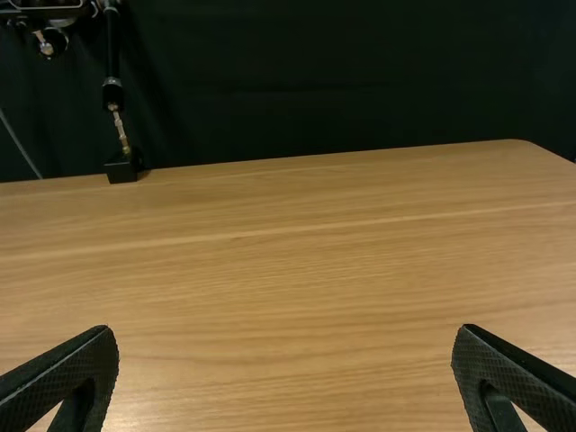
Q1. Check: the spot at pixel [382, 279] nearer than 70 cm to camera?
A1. Yes.

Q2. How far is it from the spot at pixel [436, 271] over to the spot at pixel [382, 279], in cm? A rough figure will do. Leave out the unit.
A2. 5

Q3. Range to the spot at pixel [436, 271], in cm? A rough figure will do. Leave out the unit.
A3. 34

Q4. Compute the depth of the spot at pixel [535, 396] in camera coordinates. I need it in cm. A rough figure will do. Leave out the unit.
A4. 6

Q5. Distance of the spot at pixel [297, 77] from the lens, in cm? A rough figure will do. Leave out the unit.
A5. 66

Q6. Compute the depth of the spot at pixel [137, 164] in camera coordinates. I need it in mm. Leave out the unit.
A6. 597

